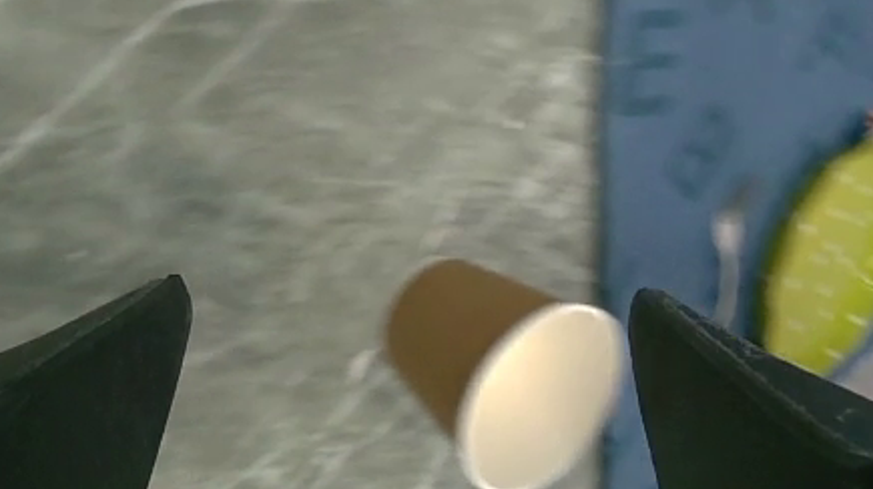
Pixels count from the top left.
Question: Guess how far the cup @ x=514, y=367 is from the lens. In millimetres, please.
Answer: 306 mm

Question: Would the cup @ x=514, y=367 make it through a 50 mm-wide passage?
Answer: no

